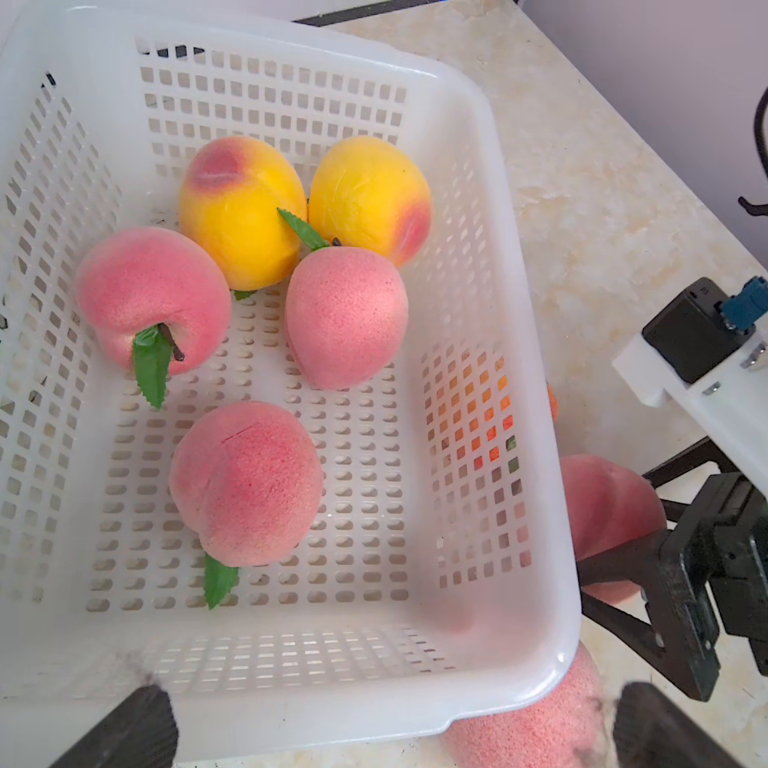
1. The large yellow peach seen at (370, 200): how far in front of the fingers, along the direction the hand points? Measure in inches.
roughly 10.3 in
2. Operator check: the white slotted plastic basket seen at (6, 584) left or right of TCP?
left
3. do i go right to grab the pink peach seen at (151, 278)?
no
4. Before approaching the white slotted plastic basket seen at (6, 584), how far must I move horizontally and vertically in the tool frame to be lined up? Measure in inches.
left: 6.4 in / down: 2.5 in
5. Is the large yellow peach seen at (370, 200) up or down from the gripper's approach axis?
up
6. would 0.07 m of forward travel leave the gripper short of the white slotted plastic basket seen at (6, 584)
yes
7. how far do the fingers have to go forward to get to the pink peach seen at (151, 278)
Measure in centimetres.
roughly 18.7 cm
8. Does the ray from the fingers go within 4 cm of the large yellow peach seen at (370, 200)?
no
